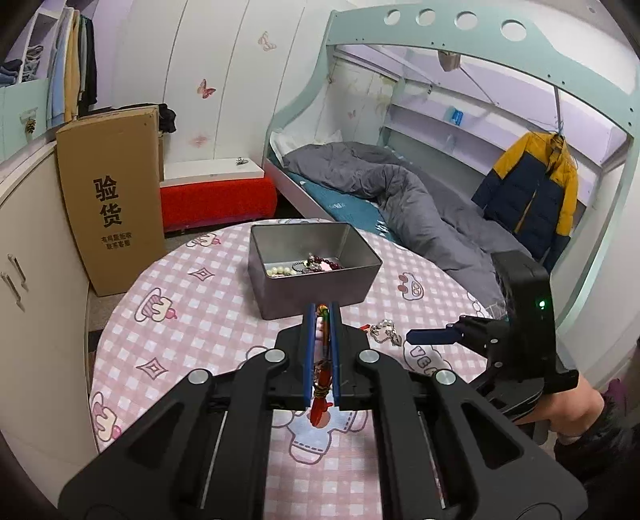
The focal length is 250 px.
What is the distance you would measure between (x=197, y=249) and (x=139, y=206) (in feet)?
2.465

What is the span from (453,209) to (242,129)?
56.59 inches

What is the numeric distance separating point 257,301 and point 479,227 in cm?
123.0

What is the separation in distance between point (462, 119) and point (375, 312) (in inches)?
76.18

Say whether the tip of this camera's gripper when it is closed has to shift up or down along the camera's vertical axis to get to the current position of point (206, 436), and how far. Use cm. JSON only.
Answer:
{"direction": "down", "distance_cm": 1.9}

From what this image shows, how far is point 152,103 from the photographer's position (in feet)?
3.078

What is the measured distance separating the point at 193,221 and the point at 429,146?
188.6cm

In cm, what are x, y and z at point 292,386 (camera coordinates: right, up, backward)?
(-0.9, -4.4, -6.9)

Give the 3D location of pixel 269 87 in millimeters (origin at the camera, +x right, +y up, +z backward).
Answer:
(-353, 1086, -1402)

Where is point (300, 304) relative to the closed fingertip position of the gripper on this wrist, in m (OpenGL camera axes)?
(-0.023, -0.028, -0.140)

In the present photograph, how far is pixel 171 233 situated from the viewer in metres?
1.348

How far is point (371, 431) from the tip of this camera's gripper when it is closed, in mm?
154

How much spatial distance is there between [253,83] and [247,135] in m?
0.373

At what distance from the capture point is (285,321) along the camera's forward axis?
0.270 meters

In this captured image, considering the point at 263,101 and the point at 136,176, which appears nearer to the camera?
the point at 136,176

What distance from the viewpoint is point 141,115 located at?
0.591 metres

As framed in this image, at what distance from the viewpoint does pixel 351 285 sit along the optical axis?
11.29 inches

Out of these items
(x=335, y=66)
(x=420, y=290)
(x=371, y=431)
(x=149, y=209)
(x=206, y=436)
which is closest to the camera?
(x=206, y=436)

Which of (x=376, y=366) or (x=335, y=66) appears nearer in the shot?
(x=376, y=366)

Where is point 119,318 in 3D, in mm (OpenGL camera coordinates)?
(-228, -80, -199)

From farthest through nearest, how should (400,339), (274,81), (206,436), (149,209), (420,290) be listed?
1. (274,81)
2. (149,209)
3. (420,290)
4. (400,339)
5. (206,436)

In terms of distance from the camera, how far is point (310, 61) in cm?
141.0

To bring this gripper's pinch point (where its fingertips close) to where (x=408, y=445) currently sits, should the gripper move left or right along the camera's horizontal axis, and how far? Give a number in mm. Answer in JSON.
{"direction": "right", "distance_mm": 21}

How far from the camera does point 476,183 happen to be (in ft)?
5.069

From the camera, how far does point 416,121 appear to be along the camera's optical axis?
1.855 m

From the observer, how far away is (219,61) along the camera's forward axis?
3.639 feet

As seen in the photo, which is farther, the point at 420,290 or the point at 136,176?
the point at 136,176
